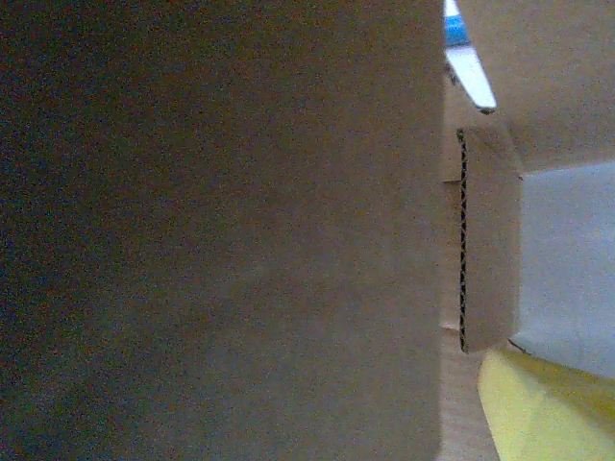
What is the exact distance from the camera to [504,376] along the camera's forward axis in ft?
0.274

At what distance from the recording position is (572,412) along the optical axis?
6.4 cm

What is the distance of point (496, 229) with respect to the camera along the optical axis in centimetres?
11.7

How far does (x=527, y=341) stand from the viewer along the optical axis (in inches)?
4.51

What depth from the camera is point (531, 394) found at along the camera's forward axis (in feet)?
0.242
